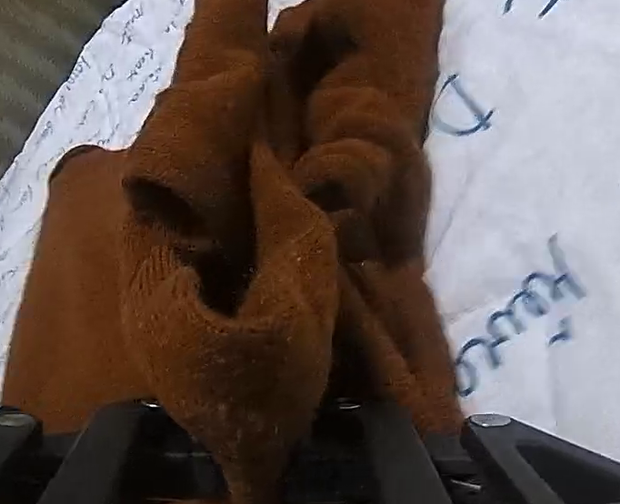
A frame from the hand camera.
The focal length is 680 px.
Compute the depth of point (542, 285) in camera coordinates.
A) 0.120 meters
B) 0.217 meters
C) 0.393 meters
A)
Compute the depth of point (617, 476) in camera coordinates.
A) 0.159 meters
B) 0.035 meters
C) 0.074 meters
C)
Compute the depth of point (463, 235) in camera coordinates.
A) 0.143 meters
B) 0.266 meters
C) 0.492 meters
A)
Compute the depth of point (22, 102) in camera coordinates.
A) 1.860 meters
B) 1.234 meters
B)
Compute the depth of point (359, 418) in camera coordinates.
A) 0.096 meters
B) 0.049 meters
A)
